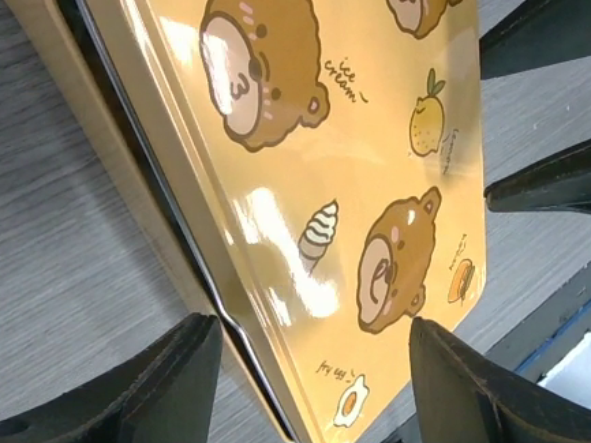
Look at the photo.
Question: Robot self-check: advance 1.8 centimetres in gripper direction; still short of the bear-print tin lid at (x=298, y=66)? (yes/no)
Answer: yes

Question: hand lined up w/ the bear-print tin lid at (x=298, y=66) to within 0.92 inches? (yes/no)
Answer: no

